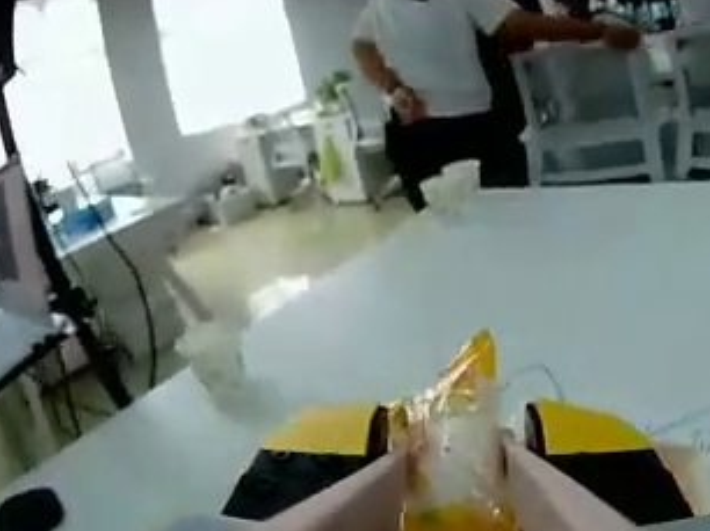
(1) So how far away from us is the yellow snack packet at (451, 497) in this picture?
Solution: 11 cm
(2) How far does the camera sit from the surface at (228, 112)?
Solution: 479 cm
(3) Which of the surface at (103, 323) and the surface at (209, 117) is the camera farther from?
Solution: the surface at (209, 117)
(4) What is the range offset of the surface at (145, 96) behind the surface at (358, 277)?
Solution: 346 cm
